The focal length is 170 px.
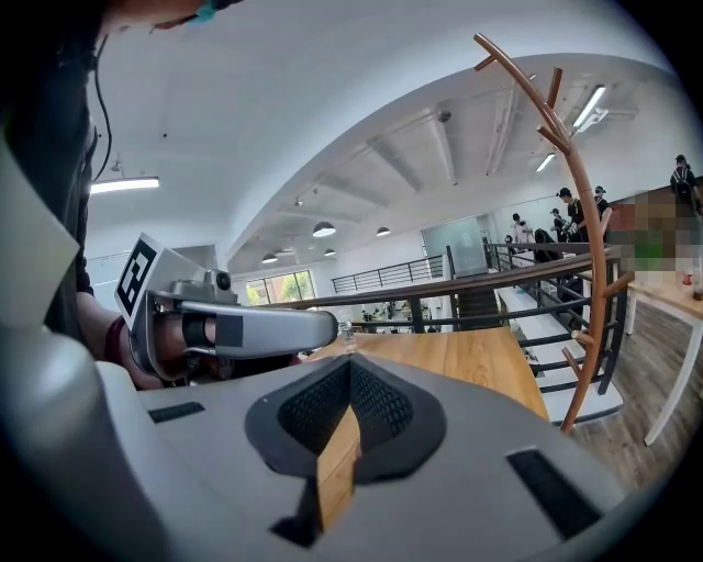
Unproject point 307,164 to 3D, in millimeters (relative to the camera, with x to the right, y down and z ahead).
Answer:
(-381, -926, 1200)

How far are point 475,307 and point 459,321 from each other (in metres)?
4.458

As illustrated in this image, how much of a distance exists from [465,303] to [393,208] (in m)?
4.150

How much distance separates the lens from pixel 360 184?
4.247 m

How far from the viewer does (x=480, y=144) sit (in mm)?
2758

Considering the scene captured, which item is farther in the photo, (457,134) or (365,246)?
(365,246)

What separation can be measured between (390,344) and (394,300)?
0.310 meters

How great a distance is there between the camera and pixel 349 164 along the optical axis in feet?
10.775

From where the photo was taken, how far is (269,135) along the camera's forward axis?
5.082 feet

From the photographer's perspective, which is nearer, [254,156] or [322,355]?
[322,355]

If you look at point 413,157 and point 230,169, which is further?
point 413,157

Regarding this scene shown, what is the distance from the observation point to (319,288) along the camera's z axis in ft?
24.127

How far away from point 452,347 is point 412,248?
18.582ft

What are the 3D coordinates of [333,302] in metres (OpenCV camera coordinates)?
(-0.164, 0.228, 1.369)

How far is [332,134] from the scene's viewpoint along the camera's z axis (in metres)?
1.008

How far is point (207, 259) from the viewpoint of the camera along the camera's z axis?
290.7cm

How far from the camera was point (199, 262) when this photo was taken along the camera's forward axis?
109.95 inches
